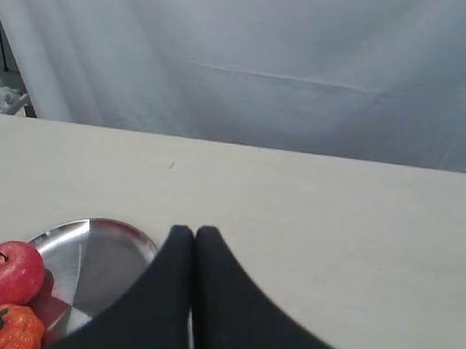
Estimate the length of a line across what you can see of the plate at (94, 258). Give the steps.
Real span ≈ 16.2 cm
Edge pixels: (41, 290), (149, 238)
Apparent span = √((149 - 41)² + (290 - 238)²) = 120 px
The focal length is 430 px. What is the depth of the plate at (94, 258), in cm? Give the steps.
Distance from the camera = focal length · real span / apparent span = 430 · 16.2 / 120 = 58.0 cm
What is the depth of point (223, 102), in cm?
115.4
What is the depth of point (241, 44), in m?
1.03
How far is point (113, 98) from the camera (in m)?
1.25
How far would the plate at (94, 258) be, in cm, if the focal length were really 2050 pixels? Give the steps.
Distance from the camera = focal length · real span / apparent span = 2050 · 16.2 / 120 = 276.8 cm
